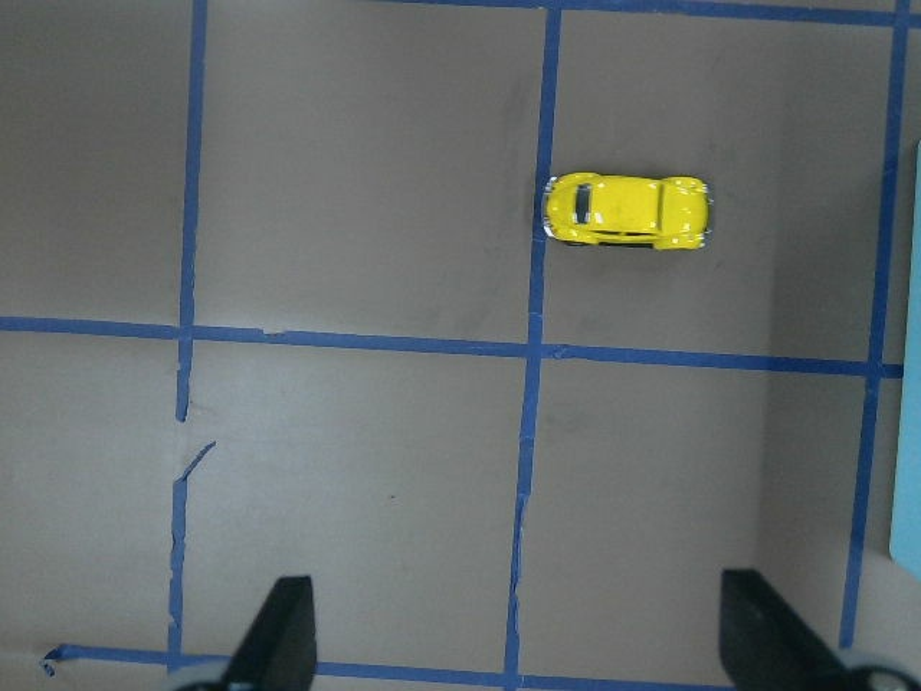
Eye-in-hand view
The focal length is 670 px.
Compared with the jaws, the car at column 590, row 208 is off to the right.
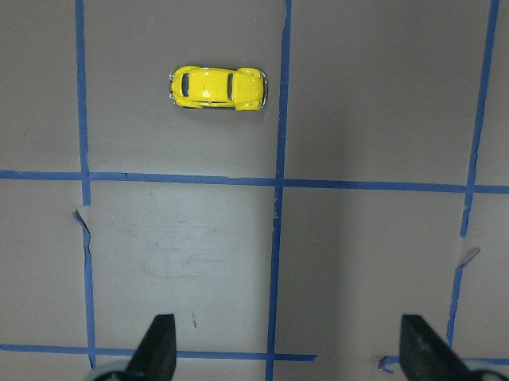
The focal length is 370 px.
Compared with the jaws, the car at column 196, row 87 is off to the left.
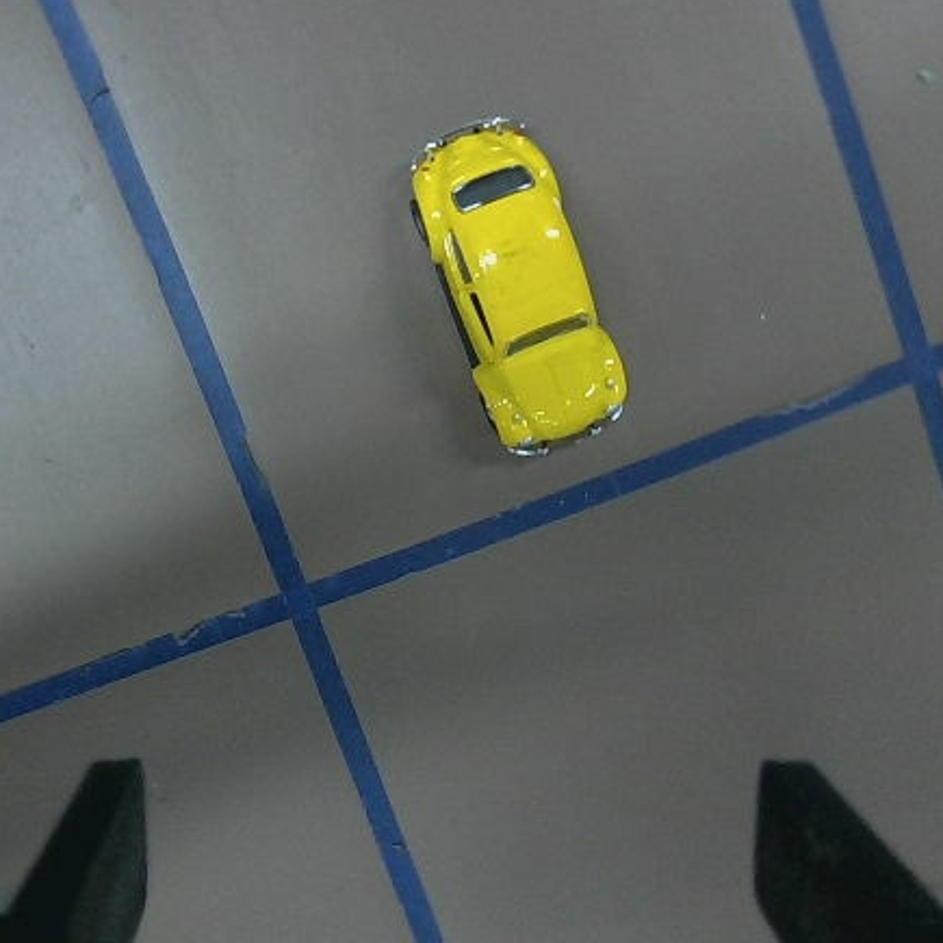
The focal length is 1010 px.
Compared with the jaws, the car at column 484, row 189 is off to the right.
